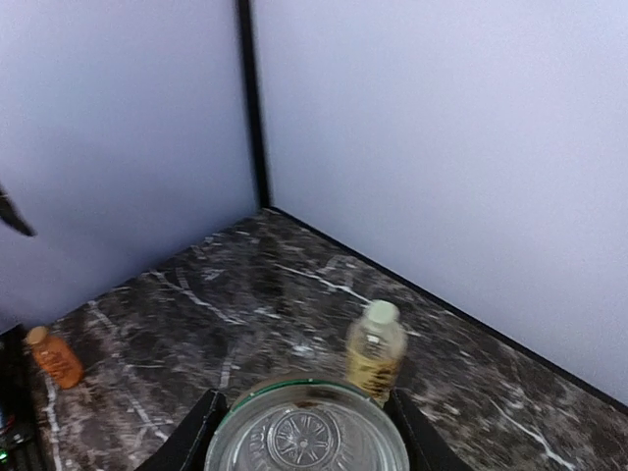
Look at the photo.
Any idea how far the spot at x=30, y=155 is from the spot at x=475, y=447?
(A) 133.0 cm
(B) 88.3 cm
B
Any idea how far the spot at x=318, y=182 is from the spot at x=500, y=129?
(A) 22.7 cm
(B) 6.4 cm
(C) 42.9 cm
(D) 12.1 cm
C
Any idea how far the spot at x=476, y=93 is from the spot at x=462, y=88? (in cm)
2.3 cm
